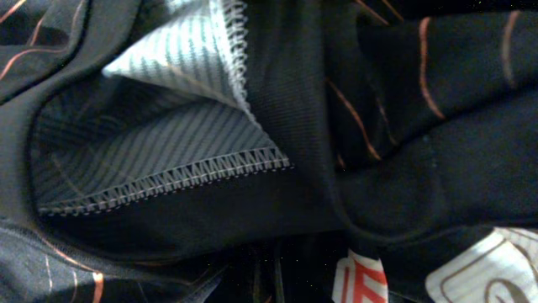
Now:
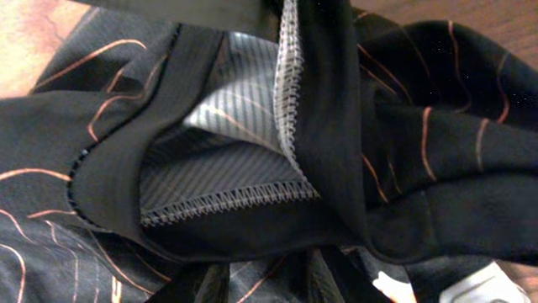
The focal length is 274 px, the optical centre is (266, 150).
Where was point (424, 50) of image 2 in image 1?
out of view
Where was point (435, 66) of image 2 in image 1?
out of view
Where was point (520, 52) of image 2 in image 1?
out of view
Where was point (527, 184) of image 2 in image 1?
out of view
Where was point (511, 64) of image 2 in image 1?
out of view
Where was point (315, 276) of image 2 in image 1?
on the gripper
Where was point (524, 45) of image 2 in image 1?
out of view
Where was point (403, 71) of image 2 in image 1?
out of view
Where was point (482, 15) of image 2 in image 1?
out of view
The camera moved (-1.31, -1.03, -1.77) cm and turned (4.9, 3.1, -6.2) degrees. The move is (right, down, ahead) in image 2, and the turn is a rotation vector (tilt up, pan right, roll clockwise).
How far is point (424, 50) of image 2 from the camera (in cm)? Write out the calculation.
Match in image 1: out of view, so can't triangulate
Estimated depth ≈ 9.5 cm
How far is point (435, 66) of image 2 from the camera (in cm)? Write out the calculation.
Match in image 1: out of view, so can't triangulate
Estimated depth ≈ 9.6 cm
